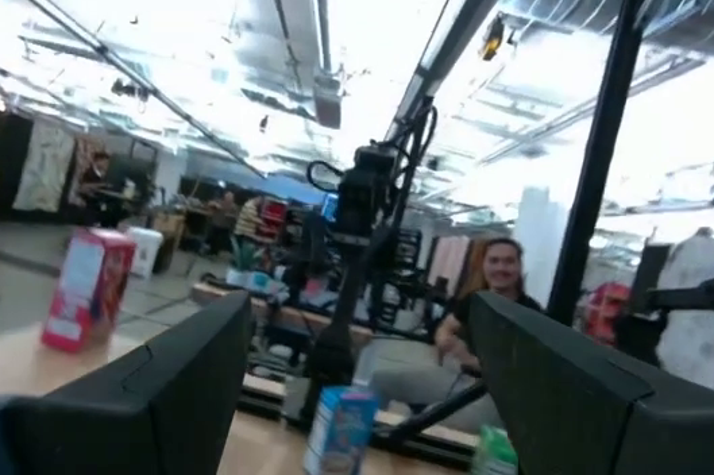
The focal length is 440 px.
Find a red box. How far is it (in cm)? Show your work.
Pixel: (95, 274)
Endpoints: (71, 351), (109, 230)
Size in the image = √((109 − 71)² + (351 − 230)²) = 127 px
Real size ≈ 13.3 cm
Distance from the camera = focal length × real size ÷ size in the image = 440 × 13.3 ÷ 127 = 46.1 cm
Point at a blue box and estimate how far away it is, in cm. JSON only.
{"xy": [343, 425], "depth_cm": 61.6}
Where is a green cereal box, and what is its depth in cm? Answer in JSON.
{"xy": [496, 443], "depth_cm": 58.9}
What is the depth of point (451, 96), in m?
3.982
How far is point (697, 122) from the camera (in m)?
3.216
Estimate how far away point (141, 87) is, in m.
5.311
